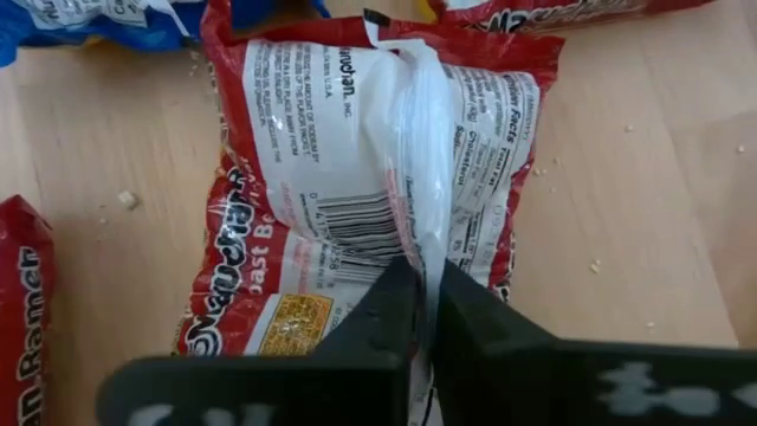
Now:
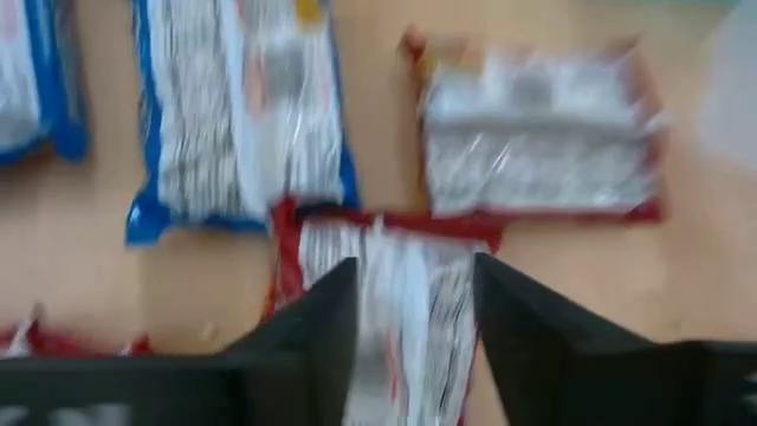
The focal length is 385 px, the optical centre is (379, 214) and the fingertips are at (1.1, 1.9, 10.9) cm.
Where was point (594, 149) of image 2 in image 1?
out of view
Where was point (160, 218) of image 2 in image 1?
[15, 20]
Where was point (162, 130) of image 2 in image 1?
out of view
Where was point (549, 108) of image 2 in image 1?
out of view
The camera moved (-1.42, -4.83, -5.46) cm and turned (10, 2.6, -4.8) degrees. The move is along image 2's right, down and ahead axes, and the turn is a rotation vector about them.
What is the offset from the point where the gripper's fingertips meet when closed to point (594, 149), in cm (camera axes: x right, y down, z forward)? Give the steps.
Same point in image 1: out of view, so can't triangulate
Estimated depth ~ 19.8 cm
Right of the camera ~ 11.2 cm
Down from the camera ~ -3.4 cm
Offset = (right, down, depth) - fingertips = (11.2, -3.4, 19.8) - (1.1, 1.9, 10.9) = (10.1, -5.3, 8.9) cm
Would closing now pinch that exact spot? no
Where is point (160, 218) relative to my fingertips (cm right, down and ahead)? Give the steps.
Same point in image 1: (15, 20)
Lens distortion: small
Corrected for the turn = (15, 20) rotated by (-10, -2.6, 4.8) degrees = (25, 63)
Disparity in y = 63 - 218 = -155 px
Pixels from centre = 63 - 214 = -151 px
Depth = (focal length * move down - pixels from centre * move ahead) / disparity = (385 * (-4.83) - (-151) * (-5.46)) / (-155) = (-1859.55 - 824.46) / (-155) = -2684.01 / (-155) = 17.3 cm
Right of the camera = (x - centre x) * depth / focal length = (160 - 379) * 17.3 / 385 = -9.8 cm
Down from the camera = (y - centre y) * depth / focal length = (218 - 214) * 17.3 / 385 = 0.2 cm
Offset = (right, down, depth) - fingertips = (-9.8, 0.2, 17.3) - (1.1, 1.9, 10.9) = (-10.9, -1.7, 6.4) cm
Would closing now pinch that exact spot? no
